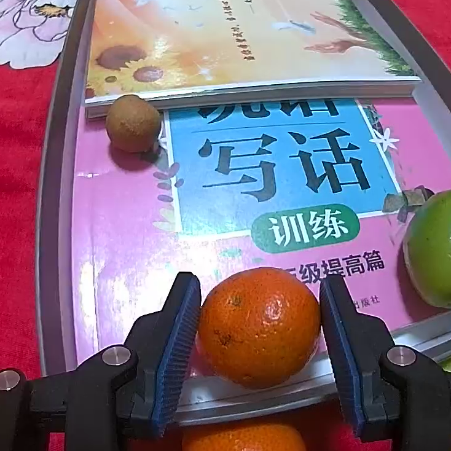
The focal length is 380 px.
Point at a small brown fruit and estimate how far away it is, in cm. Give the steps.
Location: (133, 118)
Edge pixels: (122, 150), (143, 99)
Size in pixels = √((143 − 122)² + (150 − 99)²) = 55 px
Actual size ≈ 2.5 cm
Distance from the camera = focal length × actual size / size in pixels = 380 × 2.5 / 55 = 17.3 cm
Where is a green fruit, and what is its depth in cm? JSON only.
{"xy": [450, 241], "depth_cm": 13.9}
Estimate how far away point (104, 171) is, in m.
0.17
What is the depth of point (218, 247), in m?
0.16
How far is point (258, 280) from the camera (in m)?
0.12
